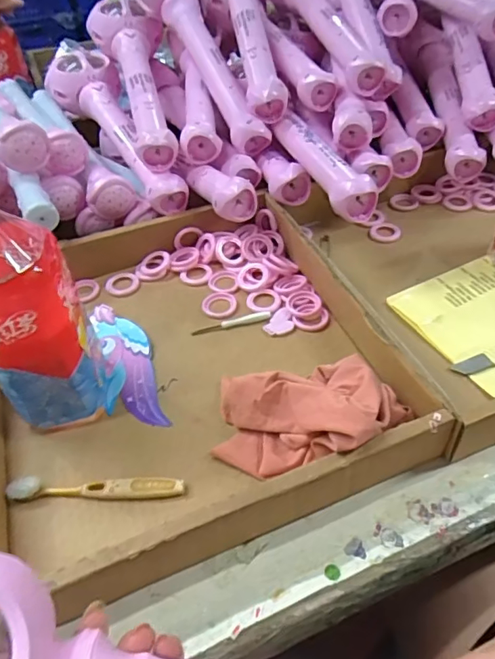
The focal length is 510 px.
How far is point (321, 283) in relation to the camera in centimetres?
54.1

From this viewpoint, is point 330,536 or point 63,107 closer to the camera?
point 330,536

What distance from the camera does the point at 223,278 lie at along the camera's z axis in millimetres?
591

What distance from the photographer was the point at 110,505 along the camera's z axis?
1.355 ft

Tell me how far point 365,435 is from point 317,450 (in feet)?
0.163

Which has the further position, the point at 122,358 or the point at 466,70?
the point at 466,70

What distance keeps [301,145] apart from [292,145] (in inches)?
1.01

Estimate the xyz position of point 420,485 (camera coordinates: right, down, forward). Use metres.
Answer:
(0.138, 0.124, 0.408)

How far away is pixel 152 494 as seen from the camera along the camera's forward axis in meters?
0.412

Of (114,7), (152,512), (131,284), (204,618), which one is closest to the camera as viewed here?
(204,618)

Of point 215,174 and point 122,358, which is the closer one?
point 122,358

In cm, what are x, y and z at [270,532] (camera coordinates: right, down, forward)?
(1.8, 15.2, 39.1)

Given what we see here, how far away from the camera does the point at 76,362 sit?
0.426 m

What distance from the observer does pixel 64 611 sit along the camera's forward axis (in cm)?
35.2

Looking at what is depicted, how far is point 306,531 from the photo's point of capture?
393mm

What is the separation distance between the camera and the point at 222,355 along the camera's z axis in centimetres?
51.1

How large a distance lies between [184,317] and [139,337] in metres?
0.052

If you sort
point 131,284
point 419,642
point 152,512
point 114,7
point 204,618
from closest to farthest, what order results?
point 204,618 → point 152,512 → point 419,642 → point 131,284 → point 114,7

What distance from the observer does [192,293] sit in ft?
1.898

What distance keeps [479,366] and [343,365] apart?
0.449 feet

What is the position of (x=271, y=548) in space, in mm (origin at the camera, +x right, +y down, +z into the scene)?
(19, 161, 385)

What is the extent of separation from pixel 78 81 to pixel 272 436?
1.841 feet

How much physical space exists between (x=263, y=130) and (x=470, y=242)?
28.5 cm
